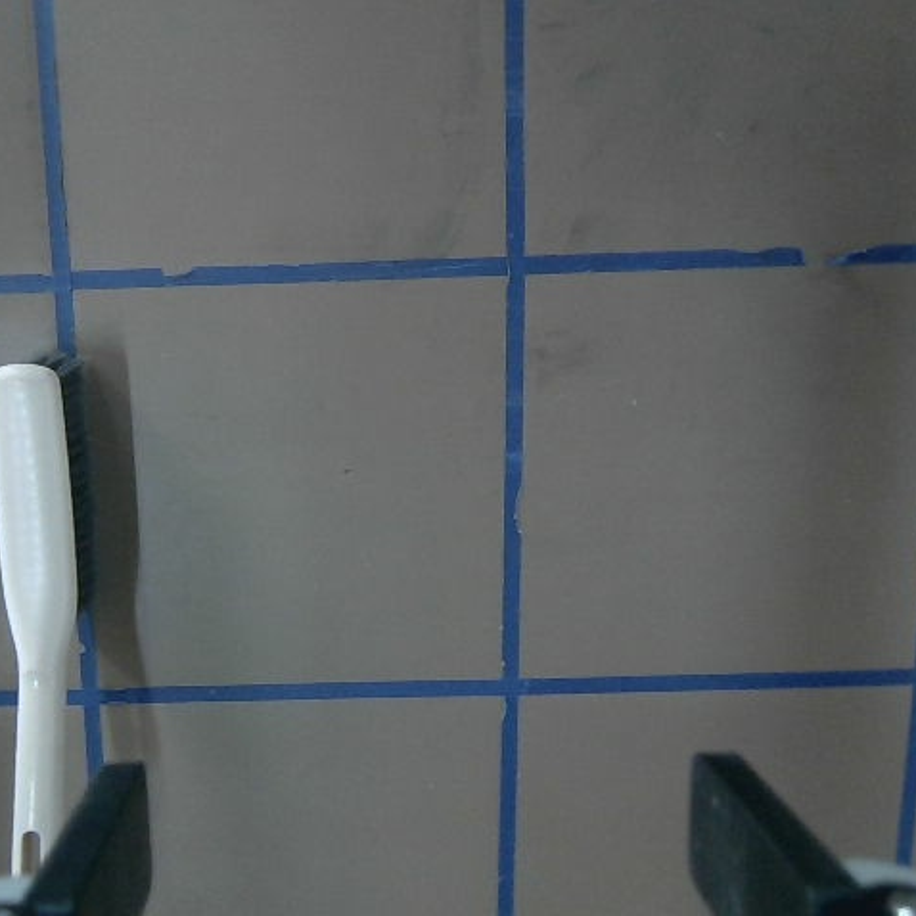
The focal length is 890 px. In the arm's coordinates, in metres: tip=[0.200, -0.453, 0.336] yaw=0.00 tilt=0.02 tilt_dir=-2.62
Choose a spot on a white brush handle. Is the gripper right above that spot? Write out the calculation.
White brush handle: pixel (23, 403)
Going straight down, the gripper lands at: (384, 496)
Error right in the picture ≈ -0.176 m
Error up in the picture ≈ 0.057 m
Picture right, in the arm's axes = (cos(yaw), sin(yaw)) = (cos(0.00), sin(0.00)) = (1.000, 0.000)
Picture up, in the arm's axes = (-sin(yaw), cos(yaw)) = (0.000, 1.000)
Move = error right · picture right + error up · picture up = -0.176 · (1.000, 0.000) + 0.057 · (0.000, 1.000) = (-0.176, 0.057) m
New position = tip + move = (0.200, -0.453) + (-0.176, 0.057) = (0.024, -0.396) m
Distance to move = √((-0.176)² + 0.057²) = 0.185 m
Lined up (within 0.02 m)? 0.185 ≥ 0.02, so no
